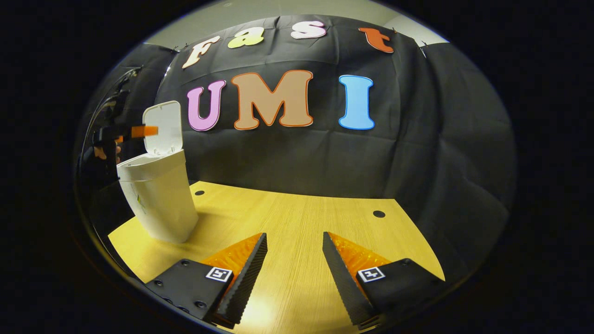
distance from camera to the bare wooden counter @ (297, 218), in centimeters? I'd estimate 52.8 cm.
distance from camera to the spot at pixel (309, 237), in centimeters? I'd estimate 42.5 cm.
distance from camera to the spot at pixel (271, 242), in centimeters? I'd estimate 39.8 cm.
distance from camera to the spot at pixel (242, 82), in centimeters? I'd estimate 53.7 cm.
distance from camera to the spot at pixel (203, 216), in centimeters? I'd estimate 48.3 cm.
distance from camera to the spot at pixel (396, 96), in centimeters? I'd estimate 47.8 cm.
